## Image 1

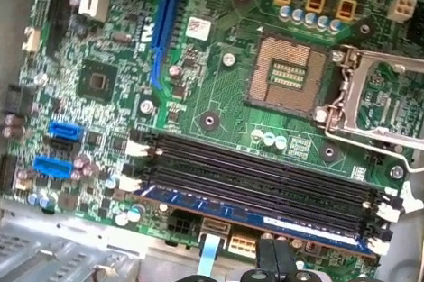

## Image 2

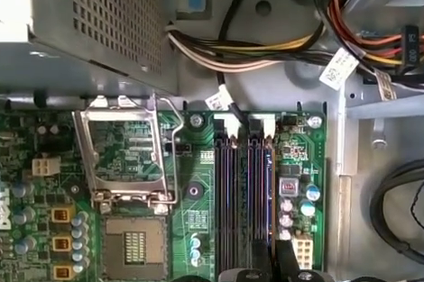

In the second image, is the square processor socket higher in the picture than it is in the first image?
no
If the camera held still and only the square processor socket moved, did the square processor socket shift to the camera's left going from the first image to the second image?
yes
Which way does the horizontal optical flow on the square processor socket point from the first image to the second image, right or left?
left
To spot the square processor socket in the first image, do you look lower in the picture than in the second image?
no
